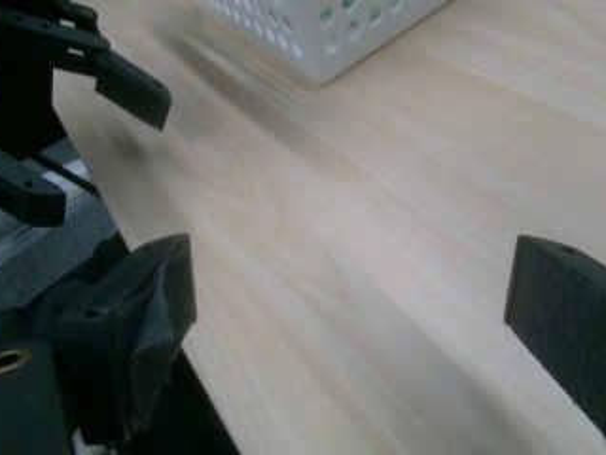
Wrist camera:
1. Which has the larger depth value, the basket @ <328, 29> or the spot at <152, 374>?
That would be the basket @ <328, 29>.
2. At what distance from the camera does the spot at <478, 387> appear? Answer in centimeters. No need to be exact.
The depth is 13 cm.
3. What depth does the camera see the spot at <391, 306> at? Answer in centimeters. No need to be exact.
The spot at <391, 306> sits about 15 cm away.
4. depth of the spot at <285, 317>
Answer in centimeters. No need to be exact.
About 16 cm from the camera.
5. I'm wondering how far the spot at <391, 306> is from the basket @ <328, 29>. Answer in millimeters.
approx 145 mm
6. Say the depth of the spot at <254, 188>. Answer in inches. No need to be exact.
It's roughly 8 in from the lens.
